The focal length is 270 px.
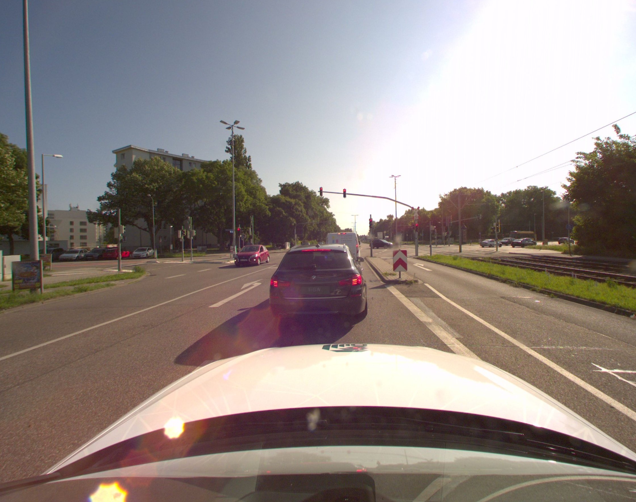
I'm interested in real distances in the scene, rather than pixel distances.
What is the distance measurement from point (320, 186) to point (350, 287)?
2298cm

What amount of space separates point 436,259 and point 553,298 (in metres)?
11.6

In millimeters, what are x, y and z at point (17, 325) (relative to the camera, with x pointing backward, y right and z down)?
(-6419, -6270, 1526)

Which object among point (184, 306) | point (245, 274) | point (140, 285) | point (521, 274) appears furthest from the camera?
point (245, 274)

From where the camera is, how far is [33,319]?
6907 millimetres

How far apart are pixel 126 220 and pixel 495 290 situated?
6009 cm

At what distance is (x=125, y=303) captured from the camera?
8.17 meters

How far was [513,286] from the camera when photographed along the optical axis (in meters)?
8.51

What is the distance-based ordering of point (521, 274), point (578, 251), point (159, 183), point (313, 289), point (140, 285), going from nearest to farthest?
point (313, 289) < point (521, 274) < point (140, 285) < point (578, 251) < point (159, 183)

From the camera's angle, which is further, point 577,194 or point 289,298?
point 577,194

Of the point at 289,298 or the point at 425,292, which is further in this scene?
the point at 425,292

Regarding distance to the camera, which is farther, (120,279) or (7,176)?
(7,176)

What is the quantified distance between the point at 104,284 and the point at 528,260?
25275 mm

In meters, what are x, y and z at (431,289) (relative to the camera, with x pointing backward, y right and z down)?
(-8.05, 3.44, 1.13)

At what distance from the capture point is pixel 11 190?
74.8 ft

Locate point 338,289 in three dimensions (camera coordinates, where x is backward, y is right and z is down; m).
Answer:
(-4.66, 0.37, 0.64)

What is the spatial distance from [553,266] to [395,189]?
4106cm

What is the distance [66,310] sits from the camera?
7693 mm

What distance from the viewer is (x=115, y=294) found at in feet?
32.5

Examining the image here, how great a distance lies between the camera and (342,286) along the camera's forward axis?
4674mm

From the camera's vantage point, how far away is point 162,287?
10.9m

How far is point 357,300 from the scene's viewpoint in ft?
15.3

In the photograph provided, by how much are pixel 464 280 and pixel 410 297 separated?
3.96 metres
